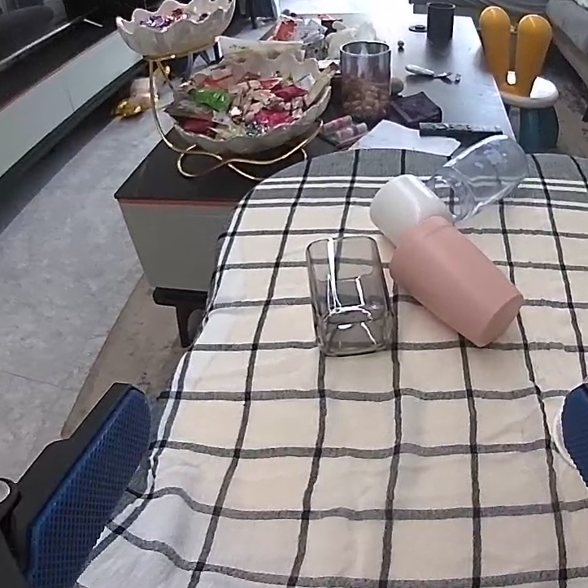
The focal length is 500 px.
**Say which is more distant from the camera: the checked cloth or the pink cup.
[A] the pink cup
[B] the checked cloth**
A

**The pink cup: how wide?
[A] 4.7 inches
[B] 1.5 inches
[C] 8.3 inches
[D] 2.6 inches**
D

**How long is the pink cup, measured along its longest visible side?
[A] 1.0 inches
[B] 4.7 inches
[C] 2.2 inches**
B

